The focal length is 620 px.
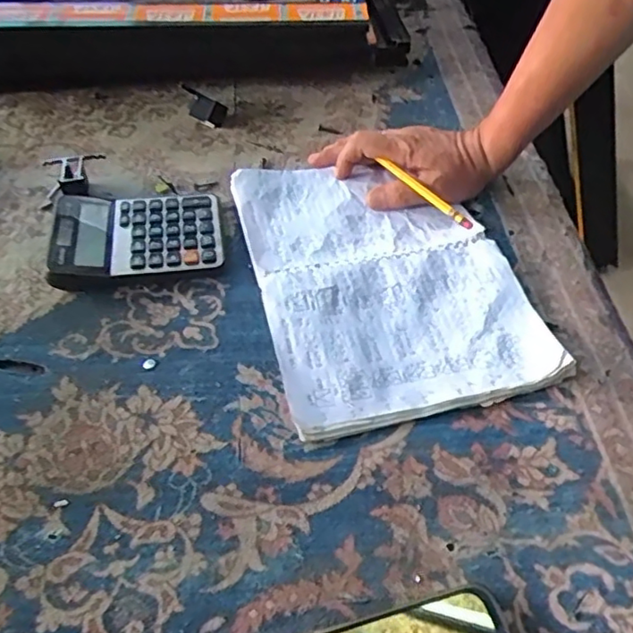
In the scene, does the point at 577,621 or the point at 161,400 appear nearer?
the point at 577,621

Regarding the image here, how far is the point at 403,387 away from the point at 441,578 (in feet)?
0.423

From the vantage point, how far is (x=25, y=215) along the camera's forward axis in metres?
0.568

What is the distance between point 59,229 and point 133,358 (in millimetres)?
144

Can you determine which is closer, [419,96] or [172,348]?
[172,348]

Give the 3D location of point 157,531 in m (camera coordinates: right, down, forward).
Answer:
(-0.095, 0.129, 0.369)

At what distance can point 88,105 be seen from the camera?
0.707 m

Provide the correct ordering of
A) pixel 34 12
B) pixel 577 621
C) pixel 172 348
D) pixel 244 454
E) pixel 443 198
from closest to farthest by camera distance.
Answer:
pixel 577 621
pixel 244 454
pixel 172 348
pixel 443 198
pixel 34 12

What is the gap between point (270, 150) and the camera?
2.108 ft

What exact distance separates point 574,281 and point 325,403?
0.785 ft

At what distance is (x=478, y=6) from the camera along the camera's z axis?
3.462ft

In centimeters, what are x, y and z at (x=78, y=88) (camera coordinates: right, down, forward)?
(-27.4, -26.1, 70.7)

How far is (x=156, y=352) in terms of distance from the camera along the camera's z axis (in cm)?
45.9

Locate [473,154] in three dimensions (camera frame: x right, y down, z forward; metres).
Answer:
(0.144, -0.149, 0.567)

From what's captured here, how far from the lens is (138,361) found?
453 mm

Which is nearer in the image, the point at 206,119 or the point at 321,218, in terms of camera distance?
the point at 321,218

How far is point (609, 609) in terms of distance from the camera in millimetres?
338

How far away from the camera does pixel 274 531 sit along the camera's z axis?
1.214 feet

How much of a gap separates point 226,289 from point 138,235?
0.094m

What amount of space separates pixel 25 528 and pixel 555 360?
1.184 feet

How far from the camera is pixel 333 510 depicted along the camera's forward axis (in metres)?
0.379

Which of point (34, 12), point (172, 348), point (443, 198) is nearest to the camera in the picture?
point (172, 348)

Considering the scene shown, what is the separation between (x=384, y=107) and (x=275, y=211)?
0.750ft
